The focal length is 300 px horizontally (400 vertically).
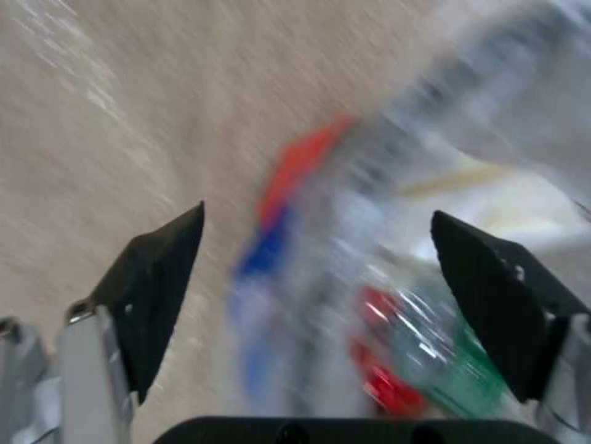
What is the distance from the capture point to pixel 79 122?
0.315 m

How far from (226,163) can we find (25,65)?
21.0cm

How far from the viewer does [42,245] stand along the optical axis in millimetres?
319

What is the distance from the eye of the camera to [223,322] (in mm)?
366

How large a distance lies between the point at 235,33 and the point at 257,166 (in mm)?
114

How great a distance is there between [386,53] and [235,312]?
0.305 m

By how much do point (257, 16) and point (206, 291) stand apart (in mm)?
246

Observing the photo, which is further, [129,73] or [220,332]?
[220,332]

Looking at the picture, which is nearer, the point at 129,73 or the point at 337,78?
the point at 129,73

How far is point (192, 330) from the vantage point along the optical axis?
0.359m

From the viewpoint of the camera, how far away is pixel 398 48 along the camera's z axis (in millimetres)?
377

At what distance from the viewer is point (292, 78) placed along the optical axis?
35.4 centimetres

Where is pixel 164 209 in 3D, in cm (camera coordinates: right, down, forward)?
(-14.9, -0.8, 34.0)

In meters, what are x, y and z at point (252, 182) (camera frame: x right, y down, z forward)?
(-0.050, -0.033, 0.357)

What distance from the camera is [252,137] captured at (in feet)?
1.153

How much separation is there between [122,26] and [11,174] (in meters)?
0.162

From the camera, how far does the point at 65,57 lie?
1.007 ft

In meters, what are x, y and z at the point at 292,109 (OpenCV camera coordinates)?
(-0.003, -0.098, 0.358)

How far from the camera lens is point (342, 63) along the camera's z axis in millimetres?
364

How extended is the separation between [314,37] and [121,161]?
0.243 m

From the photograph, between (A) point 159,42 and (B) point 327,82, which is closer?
(A) point 159,42
